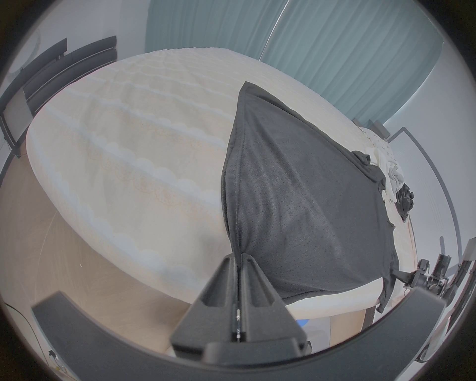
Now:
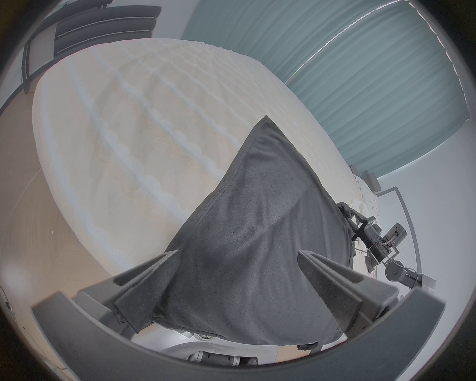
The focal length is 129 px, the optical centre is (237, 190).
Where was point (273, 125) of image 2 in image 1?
[256, 86]
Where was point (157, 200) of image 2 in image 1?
[151, 176]
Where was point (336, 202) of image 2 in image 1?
[350, 150]
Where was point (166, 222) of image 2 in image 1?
[164, 195]
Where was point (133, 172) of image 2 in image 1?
[125, 159]
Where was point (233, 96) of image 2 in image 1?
[207, 79]
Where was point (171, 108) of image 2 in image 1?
[150, 103]
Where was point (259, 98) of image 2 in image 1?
[235, 75]
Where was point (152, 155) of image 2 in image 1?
[141, 142]
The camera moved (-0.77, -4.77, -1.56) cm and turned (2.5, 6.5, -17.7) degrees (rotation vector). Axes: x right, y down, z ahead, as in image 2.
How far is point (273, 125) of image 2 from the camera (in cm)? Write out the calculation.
In image 1: (256, 86)
Lens distortion: too large to triangulate
Depth by eye ≈ 29.7 cm
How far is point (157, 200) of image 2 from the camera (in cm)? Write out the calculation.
In image 1: (151, 176)
Lens distortion: too large to triangulate
Depth by eye ≈ 12.3 cm
